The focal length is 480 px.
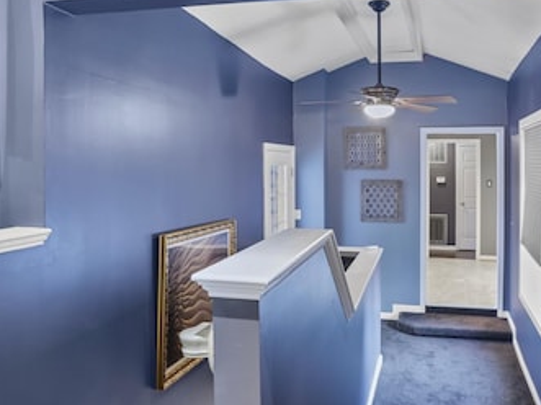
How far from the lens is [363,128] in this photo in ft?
19.2

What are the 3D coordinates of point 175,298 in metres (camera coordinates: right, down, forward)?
(-0.57, 0.59, 3.09)

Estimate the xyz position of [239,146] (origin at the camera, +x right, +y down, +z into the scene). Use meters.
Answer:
(-0.25, -0.49, 4.22)

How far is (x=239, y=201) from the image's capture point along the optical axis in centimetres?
418

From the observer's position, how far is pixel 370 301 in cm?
390

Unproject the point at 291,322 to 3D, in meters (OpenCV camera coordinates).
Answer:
(0.08, 0.41, 1.64)

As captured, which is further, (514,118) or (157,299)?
(514,118)

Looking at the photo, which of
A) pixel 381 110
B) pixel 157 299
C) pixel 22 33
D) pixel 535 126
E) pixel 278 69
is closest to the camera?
pixel 22 33

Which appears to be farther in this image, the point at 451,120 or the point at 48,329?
the point at 451,120

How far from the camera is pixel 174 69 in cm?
317

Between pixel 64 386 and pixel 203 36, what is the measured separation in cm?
242

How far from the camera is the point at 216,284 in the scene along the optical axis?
134 centimetres

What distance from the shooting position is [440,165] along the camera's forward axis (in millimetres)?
9104

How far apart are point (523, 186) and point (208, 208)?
9.40 feet

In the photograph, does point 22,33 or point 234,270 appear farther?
point 22,33

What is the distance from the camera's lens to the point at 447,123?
554 centimetres

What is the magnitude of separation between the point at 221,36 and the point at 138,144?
147 centimetres

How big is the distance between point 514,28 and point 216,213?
2705mm

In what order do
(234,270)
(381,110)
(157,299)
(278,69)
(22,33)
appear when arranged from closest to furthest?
(234,270) → (22,33) → (157,299) → (381,110) → (278,69)

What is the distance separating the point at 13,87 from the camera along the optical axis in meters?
2.12

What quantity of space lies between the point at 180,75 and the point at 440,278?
5367mm

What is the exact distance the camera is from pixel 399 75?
18.8 feet

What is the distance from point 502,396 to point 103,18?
4016mm
